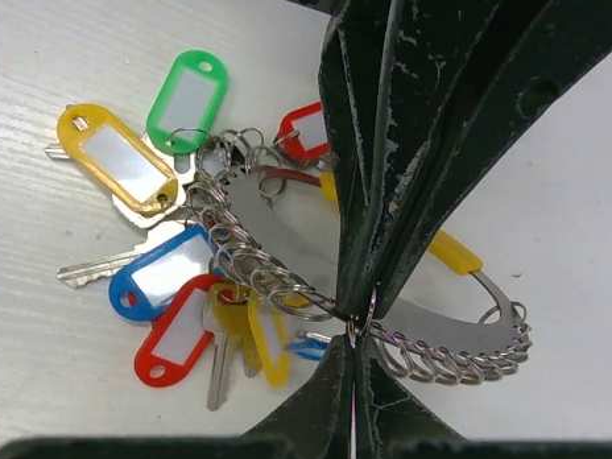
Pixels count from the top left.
Question: Can I get the width of the yellow tag at pixel (95,139) in centimetres? Format: JSON
Answer: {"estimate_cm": 2.2}

Question: Before I do anything, I need to know how wide the green-tagged key is. Answer in centimetres. Format: JSON
Answer: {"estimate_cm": 2.2}

Question: What's the range from the camera to the red tag at pixel (178,338) in centimetres? Format: JSON
Answer: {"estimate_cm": 19.6}

